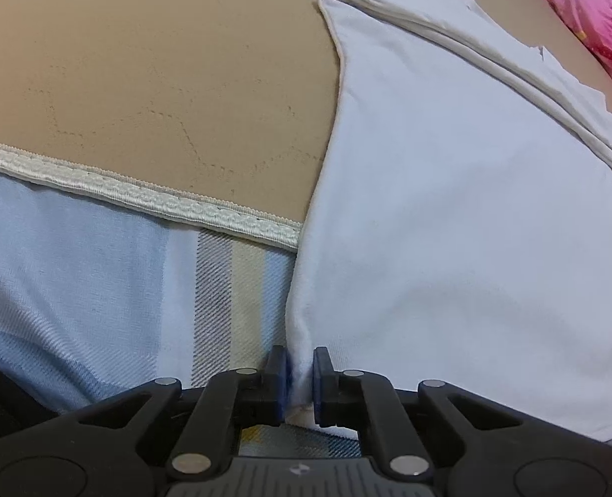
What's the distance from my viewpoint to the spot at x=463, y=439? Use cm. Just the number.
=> 7
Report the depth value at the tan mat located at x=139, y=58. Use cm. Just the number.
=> 20
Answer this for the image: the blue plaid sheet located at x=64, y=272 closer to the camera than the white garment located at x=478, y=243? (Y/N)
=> Y.
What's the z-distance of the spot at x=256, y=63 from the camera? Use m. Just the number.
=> 0.23
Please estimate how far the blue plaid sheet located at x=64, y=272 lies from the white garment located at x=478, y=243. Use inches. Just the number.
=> 9
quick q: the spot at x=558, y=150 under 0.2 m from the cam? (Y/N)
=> N.
